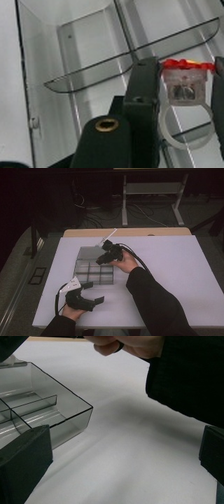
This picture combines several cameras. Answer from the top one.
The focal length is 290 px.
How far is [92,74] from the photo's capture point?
0.634ft

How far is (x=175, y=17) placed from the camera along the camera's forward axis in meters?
0.21

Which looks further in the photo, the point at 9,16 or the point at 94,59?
the point at 9,16

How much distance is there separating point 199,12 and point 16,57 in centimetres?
14.7

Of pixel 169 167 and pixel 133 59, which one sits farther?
pixel 133 59

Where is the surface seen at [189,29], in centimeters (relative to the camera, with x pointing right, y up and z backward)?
(4.9, 3.4, -17.4)

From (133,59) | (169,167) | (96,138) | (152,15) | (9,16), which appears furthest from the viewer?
(9,16)

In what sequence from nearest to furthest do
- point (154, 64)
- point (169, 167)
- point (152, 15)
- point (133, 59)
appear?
point (154, 64) → point (169, 167) → point (133, 59) → point (152, 15)

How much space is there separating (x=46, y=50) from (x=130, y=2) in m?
0.07

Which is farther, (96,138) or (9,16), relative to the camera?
(9,16)

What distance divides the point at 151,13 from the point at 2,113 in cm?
13.2

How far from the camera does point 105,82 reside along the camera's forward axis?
204 millimetres

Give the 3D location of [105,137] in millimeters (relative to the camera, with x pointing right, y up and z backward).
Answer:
(-1, -12, -67)

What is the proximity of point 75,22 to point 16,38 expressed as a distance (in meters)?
0.05

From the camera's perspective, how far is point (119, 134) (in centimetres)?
6.8

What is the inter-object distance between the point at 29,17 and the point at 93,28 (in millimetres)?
47

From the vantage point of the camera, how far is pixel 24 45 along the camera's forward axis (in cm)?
18.3

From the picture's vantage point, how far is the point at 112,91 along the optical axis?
200 mm

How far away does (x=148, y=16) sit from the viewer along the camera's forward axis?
213 mm

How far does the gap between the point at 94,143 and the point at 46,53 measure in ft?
0.53

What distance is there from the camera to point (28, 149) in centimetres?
20.6

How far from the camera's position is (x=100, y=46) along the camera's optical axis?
0.712 ft

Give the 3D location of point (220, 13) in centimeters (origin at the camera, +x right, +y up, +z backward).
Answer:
(6.9, 4.4, -16.9)
